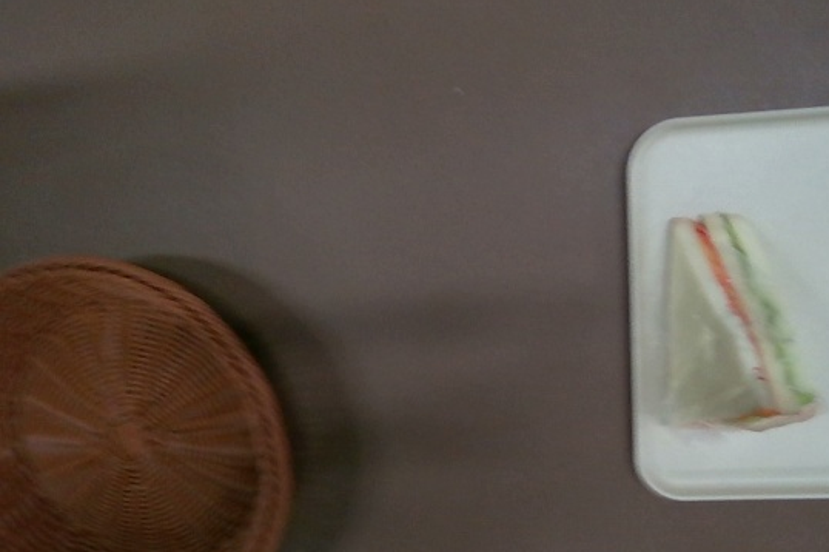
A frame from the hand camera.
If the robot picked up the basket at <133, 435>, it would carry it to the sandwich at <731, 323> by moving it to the right in the frame.
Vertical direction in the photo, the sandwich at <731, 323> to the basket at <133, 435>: down.
